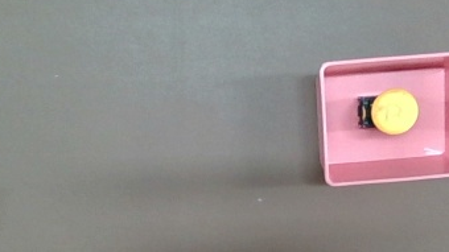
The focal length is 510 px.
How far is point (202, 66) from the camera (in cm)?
50.3
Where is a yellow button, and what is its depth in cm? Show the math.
Position in the image: (396, 107)
Opposite edges: (371, 111), (417, 111)
Size in the image = 417 - 371 = 46 px
True size ≈ 3.9 cm
Distance from the camera = focal length * true size / size in the image = 510 * 3.9 / 46 = 43.2 cm
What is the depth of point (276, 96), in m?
0.510
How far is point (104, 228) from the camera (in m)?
0.534
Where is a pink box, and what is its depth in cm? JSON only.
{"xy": [443, 147], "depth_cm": 51.8}
